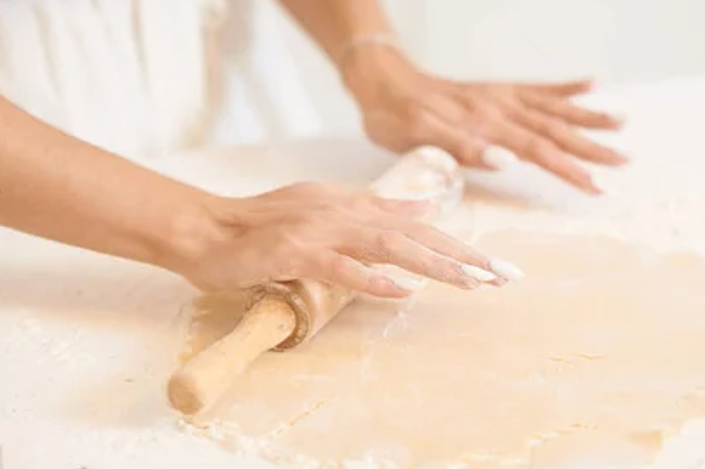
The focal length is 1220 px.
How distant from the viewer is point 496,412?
2.67 ft

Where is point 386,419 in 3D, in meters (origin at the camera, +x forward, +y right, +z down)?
(0.81, 0.02, 0.12)

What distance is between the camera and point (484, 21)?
2.49 metres

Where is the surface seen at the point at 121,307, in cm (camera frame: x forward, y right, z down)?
(99, -19, 6)

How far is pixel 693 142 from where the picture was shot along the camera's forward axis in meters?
1.29

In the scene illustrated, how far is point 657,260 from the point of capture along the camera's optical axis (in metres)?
1.04

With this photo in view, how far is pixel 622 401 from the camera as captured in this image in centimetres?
82

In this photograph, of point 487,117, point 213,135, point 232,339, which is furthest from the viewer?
point 213,135

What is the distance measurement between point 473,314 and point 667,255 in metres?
0.21

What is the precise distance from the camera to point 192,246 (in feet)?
3.08

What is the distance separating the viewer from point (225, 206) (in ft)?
3.13

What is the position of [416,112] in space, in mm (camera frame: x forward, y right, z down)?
(1239, 65, -124)

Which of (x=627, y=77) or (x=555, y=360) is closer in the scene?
(x=555, y=360)

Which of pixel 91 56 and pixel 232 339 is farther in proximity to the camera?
pixel 91 56

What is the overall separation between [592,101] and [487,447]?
2.33 ft

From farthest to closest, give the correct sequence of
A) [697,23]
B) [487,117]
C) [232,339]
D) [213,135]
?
[697,23] → [213,135] → [487,117] → [232,339]

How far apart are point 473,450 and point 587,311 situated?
224 millimetres

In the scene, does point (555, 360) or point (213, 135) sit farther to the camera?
point (213, 135)

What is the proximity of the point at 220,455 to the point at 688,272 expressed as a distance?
450mm

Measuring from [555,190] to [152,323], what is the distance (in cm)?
45

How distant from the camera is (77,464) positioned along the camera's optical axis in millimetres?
769

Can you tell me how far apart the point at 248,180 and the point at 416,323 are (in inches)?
14.1

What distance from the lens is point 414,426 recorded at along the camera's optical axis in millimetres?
800
